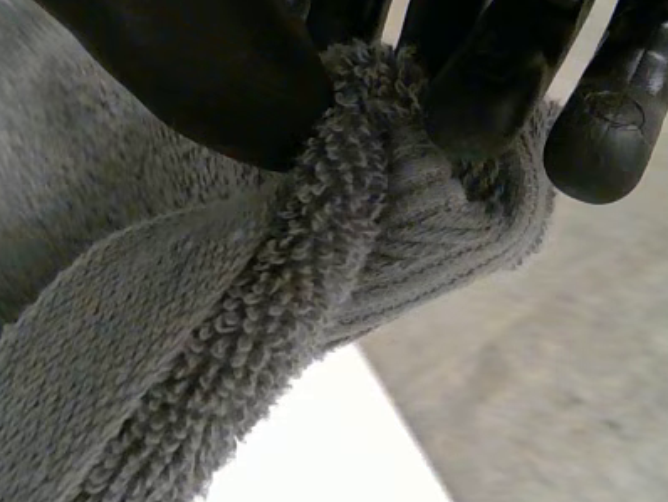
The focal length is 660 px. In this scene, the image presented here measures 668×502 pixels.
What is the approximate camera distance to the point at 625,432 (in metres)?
0.580

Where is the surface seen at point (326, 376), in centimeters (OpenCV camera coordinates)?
(-0.6, 11.0, 59.2)

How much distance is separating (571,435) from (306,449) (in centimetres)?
26.6

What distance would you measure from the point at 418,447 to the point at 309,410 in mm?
185

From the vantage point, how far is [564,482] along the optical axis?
1.962ft

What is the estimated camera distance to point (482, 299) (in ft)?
2.156

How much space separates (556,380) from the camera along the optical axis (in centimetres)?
61.4

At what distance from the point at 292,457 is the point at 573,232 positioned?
343 mm

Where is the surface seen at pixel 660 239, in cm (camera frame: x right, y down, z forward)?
(30.1, -1.0, 58.7)

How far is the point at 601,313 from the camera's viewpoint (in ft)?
1.976

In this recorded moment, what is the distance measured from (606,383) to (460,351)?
14.1 cm

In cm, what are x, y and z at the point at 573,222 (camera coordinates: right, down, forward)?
(23.2, -2.7, 62.5)

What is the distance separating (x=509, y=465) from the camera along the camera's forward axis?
623 millimetres

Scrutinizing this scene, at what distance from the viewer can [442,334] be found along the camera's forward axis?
2.201 feet

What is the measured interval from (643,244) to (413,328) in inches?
9.46

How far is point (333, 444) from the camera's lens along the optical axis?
52.3 cm

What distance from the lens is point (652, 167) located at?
0.599 meters
